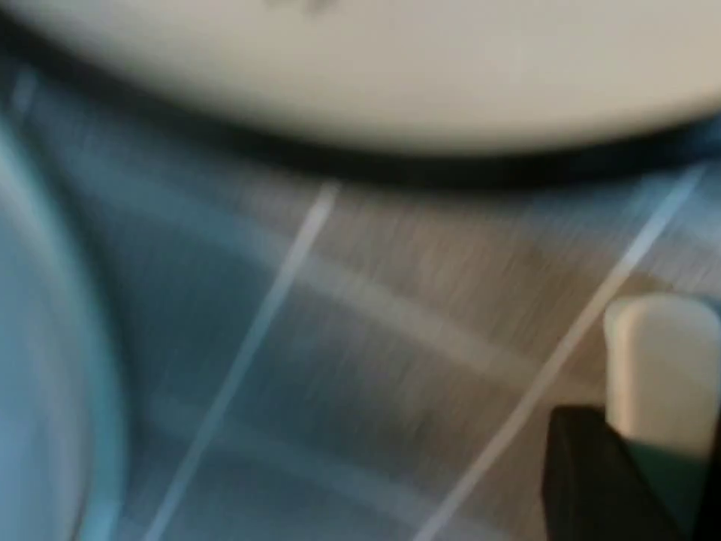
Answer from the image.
How far is pixel (372, 268) away from pixel (145, 483) in inches? Digits only. Answer: 2.6
Could you work out the distance between pixel (582, 337) and pixel (345, 329) in inches? Digits only. Answer: 1.6
Check which of pixel (582, 337) and pixel (140, 479) is farther from the camera. Answer: pixel (140, 479)
Okay, pixel (372, 268) versus pixel (145, 483): which one's closer to the camera? Answer: pixel (372, 268)
